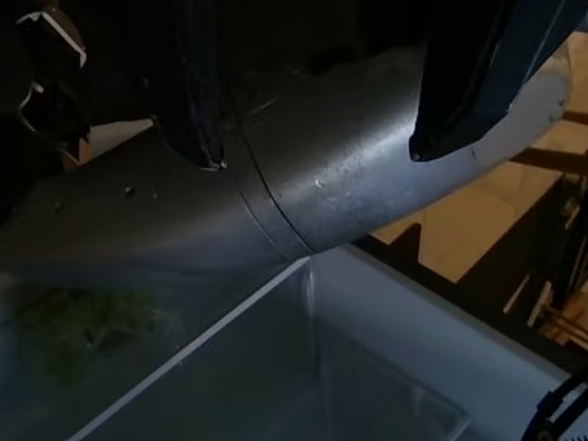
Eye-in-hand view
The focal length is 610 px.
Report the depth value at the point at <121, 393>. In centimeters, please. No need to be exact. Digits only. 55
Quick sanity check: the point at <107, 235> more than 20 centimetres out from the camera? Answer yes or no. Yes.
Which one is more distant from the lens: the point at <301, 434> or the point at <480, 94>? point at <301, 434>
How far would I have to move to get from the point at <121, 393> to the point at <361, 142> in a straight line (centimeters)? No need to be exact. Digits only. 40
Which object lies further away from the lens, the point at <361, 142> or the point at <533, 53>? point at <361, 142>
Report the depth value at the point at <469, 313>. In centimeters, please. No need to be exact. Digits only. 54
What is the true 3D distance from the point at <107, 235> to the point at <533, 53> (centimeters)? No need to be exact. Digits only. 24
